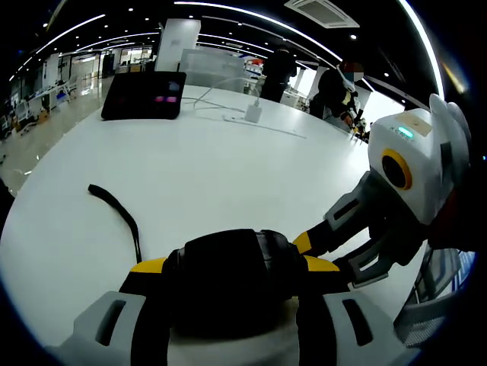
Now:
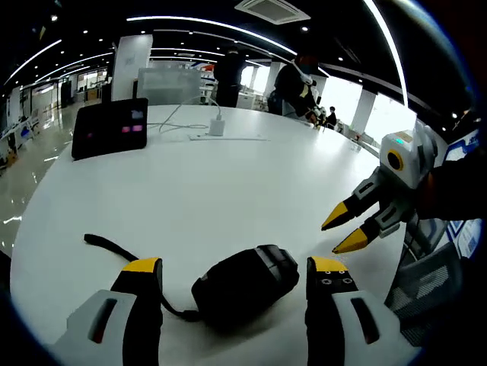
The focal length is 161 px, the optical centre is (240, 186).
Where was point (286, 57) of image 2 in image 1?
[332, 62]
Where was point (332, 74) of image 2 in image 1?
[376, 89]
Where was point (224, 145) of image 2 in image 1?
[257, 132]
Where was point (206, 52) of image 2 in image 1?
[254, 45]
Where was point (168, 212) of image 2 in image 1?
[181, 181]
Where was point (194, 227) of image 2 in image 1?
[203, 201]
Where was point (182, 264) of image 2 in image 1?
[177, 236]
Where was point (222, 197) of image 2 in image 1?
[242, 178]
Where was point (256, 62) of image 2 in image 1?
[303, 63]
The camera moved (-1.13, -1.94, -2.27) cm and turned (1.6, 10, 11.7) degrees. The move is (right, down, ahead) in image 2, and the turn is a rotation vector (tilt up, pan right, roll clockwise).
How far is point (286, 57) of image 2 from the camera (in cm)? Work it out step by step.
Match in image 1: (332, 62)
Lens distortion: too large to triangulate
Estimated depth ≈ 414.1 cm
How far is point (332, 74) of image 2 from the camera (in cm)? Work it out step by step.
Match in image 1: (376, 89)
Lens distortion: too large to triangulate
Estimated depth ≈ 413.0 cm
